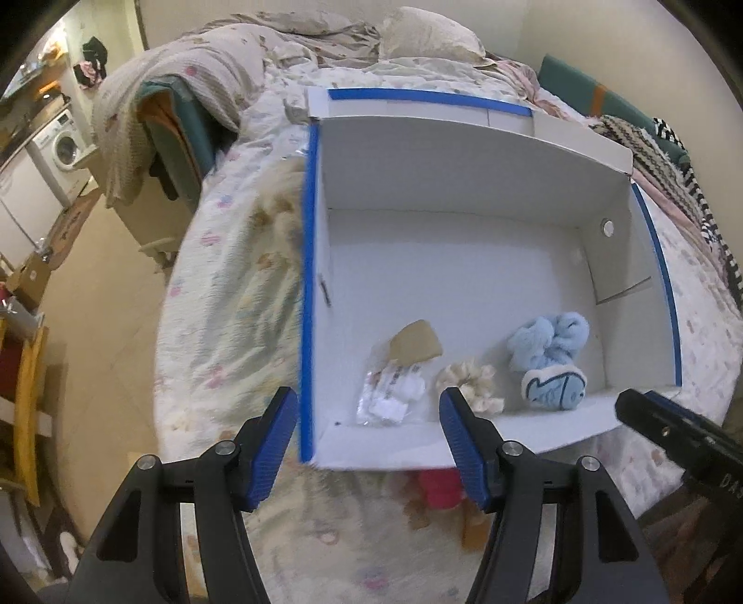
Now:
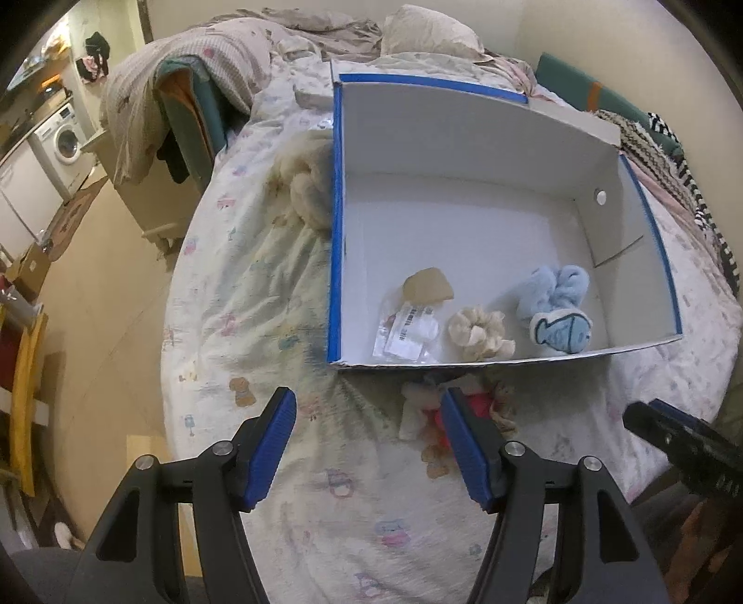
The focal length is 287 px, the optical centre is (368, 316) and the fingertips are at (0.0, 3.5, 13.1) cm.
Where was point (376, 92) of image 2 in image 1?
[359, 127]
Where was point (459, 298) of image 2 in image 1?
[447, 354]
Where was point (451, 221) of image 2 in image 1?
[443, 263]
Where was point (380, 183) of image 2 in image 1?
[368, 221]
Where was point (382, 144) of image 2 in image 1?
[369, 181]
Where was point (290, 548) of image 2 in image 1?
[280, 585]
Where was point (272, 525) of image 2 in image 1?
[264, 566]
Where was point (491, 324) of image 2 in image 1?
[480, 381]
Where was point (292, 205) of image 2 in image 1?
[276, 246]
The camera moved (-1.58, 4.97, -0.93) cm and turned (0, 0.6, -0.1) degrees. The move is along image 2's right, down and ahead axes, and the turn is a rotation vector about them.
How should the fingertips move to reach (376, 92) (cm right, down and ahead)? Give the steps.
Same point in image 1: (359, 127)
Lens distortion: too large to triangulate
Estimated depth ≈ 19.0 cm
Right of the camera ≈ 0.7 cm
Down from the camera ≈ -19.1 cm
From the fingertips = (right, down, depth) - fingertips = (0.7, -19.1, 19.0) - (0.0, 3.5, 13.1) = (0.7, -22.6, 5.9) cm
Between the fingers? no
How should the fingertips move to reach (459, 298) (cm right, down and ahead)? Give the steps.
Same point in image 1: (447, 354)
Lens distortion: small
With the camera's turn undone = (447, 354) rotated by (0, -0.6, 0.1) degrees = (444, 354)
Shift in y = 354 - 298 = 56 px
Pixels from centre = 354 - 316 = 38 px
Depth = (focal length · move down - pixels from centre · move ahead) / shift = (287 · 4.97 - 38 · (-0.93)) / 56 = (1426.39 - (-35.34)) / 56 = 1461.73 / 56 = 26.1 cm
Right of the camera ≈ 8.6 cm
Down from the camera ≈ -1.7 cm
From the fingertips = (right, down, depth) - fingertips = (8.6, -1.7, 26.1) - (0.0, 3.5, 13.1) = (8.6, -5.2, 13.0) cm
Between the fingers? no
